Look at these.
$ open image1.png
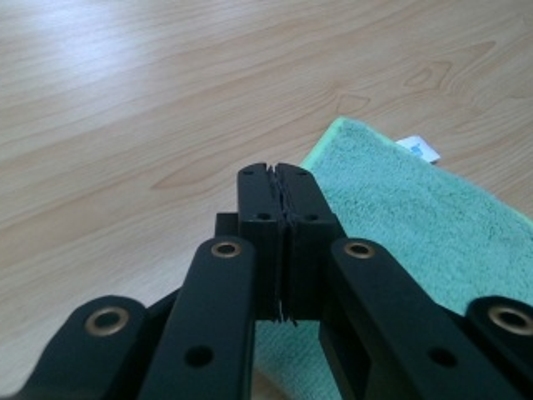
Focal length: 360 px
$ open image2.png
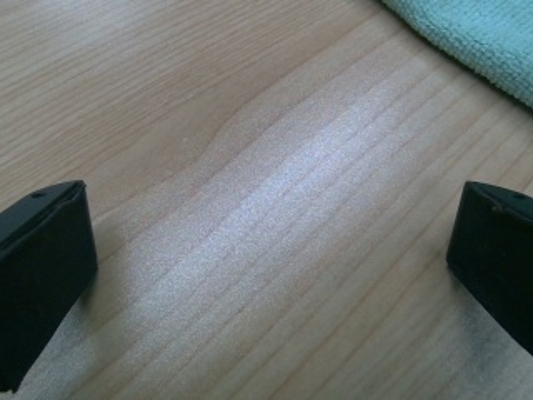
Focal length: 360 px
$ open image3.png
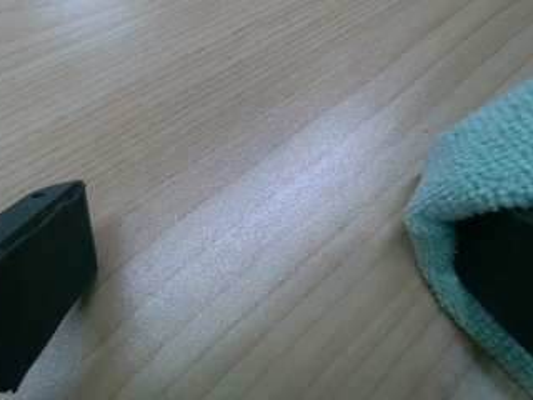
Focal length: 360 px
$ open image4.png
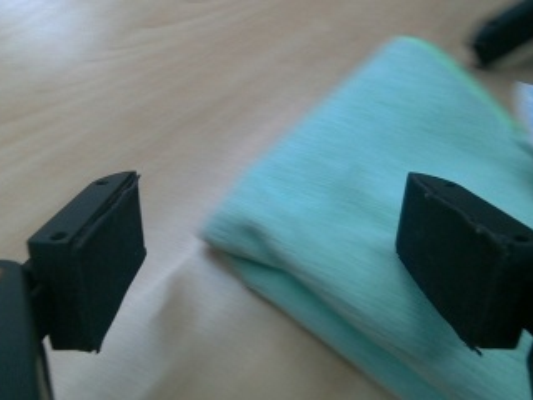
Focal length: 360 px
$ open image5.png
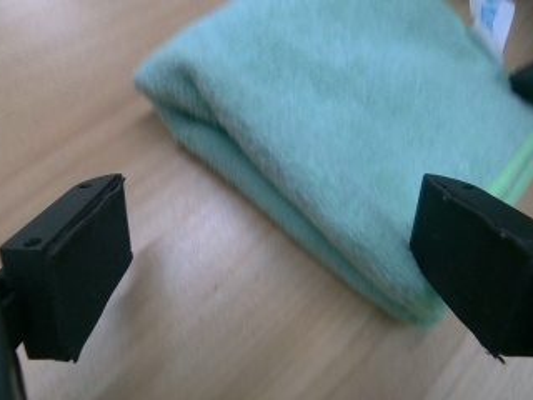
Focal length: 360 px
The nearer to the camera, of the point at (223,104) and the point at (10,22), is the point at (223,104).
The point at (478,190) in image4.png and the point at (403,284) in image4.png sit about 54 mm from each other.
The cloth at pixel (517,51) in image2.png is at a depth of 116 mm.
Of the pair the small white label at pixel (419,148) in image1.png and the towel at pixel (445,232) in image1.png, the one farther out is the small white label.
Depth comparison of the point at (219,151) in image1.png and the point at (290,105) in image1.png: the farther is the point at (290,105) in image1.png.
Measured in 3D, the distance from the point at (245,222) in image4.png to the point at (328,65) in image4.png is 103 mm.
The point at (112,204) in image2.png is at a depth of 100 mm.
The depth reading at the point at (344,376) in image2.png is 87 mm.
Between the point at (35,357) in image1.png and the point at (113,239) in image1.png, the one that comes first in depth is the point at (35,357) in image1.png.
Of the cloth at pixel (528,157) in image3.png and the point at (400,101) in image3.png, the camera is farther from the point at (400,101) in image3.png.
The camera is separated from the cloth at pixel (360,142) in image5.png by 121 mm.
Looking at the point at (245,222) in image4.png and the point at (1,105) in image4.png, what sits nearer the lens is the point at (245,222) in image4.png.
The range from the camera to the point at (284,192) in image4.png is 134 mm.
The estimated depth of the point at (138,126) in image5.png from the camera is 135 mm.
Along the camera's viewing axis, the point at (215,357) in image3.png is 87 mm out.
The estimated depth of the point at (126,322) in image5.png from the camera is 106 mm.
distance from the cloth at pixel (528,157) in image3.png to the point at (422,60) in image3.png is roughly 71 mm
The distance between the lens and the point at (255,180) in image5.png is 127 mm.
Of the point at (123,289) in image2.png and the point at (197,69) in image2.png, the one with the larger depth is the point at (197,69) in image2.png.
